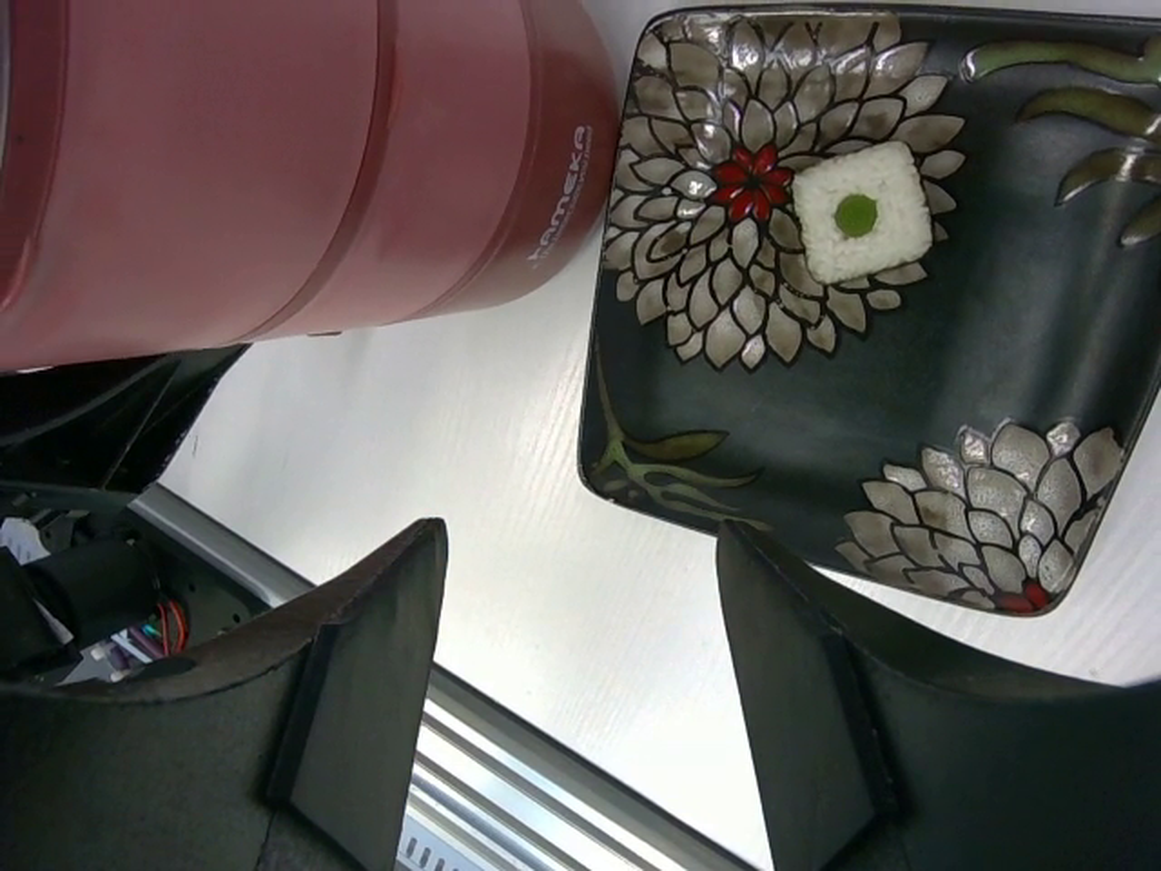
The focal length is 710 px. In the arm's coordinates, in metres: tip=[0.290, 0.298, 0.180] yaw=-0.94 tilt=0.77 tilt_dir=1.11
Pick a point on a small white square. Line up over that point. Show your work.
Small white square: at (889, 227)
Spot straight below the gripper: (739, 418)
Gap right in the image ≈ 0.053 m
Gap up in the image ≈ 0.070 m
Image right, in the arm's axes = (cos(yaw), sin(yaw)) = (cos(-0.94), sin(-0.94)) = (0.590, -0.808)
Image up, in the arm's axes = (-sin(yaw), cos(yaw)) = (0.808, 0.590)
Move = gap right × image right + gap up × image up = 0.053 × (0.590, -0.808) + 0.070 × (0.808, 0.590) = (0.088, -0.002) m
Goal = tip + move = (0.290, 0.298) + (0.088, -0.002) = (0.378, 0.296) m
Distance to move = √(0.088² + (-0.002)²) = 0.088 m
Lined up to begin with (within 0.02 m)? 0.088 ≥ 0.02, so no
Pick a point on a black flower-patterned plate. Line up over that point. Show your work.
Black flower-patterned plate: at (929, 418)
Spot straight below the gripper: (739, 418)
Gap right in the image ≈ 0.072 m
Gap up in the image ≈ 0.005 m
Image right, in the arm's axes = (cos(yaw), sin(yaw)) = (cos(-0.94), sin(-0.94)) = (0.590, -0.808)
Image up, in the arm's axes = (-sin(yaw), cos(yaw)) = (0.808, 0.590)
Move = gap right × image right + gap up × image up = 0.072 × (0.590, -0.808) + 0.005 × (0.808, 0.590) = (0.047, -0.055) m
Goal = tip + move = (0.290, 0.298) + (0.047, -0.055) = (0.337, 0.243) m
Distance to move = √(0.047² + (-0.055)²) = 0.072 m
Lined up to begin with (within 0.02 m)? 0.072 ≥ 0.02, so no
